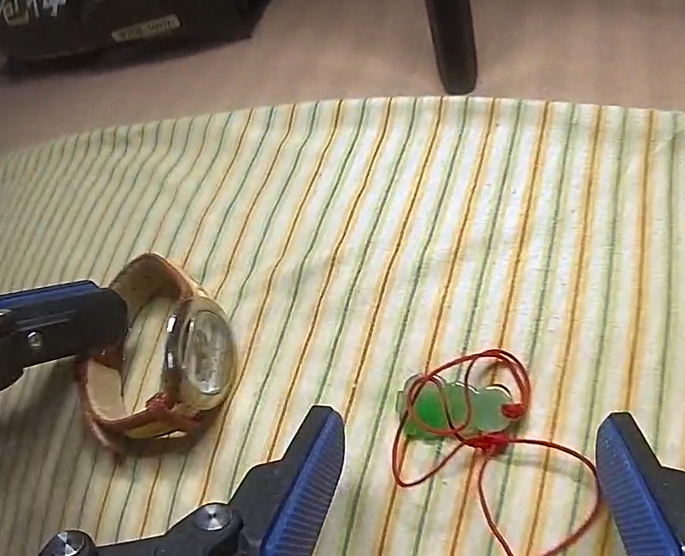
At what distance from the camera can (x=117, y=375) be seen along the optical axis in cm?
17.0

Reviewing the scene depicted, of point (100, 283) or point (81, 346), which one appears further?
point (100, 283)

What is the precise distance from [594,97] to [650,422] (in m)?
0.123

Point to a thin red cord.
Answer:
[459, 408]

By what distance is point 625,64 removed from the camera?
0.582 feet

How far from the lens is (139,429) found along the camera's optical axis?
0.483 feet

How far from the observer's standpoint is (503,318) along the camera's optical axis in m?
0.142

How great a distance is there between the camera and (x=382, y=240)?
0.165 metres

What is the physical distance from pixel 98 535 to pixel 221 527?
106 millimetres

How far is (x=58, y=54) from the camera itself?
27.9cm

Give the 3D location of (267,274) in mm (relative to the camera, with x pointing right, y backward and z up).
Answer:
(-25, -171, 1)

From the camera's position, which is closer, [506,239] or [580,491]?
[580,491]

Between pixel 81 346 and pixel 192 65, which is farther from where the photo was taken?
pixel 192 65

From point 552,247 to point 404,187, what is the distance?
5.3cm

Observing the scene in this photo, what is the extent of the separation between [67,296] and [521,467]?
14.2 centimetres

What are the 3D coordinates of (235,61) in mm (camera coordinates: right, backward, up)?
(-57, -240, 104)

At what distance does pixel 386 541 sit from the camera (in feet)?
0.410

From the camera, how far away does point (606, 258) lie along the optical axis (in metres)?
0.141
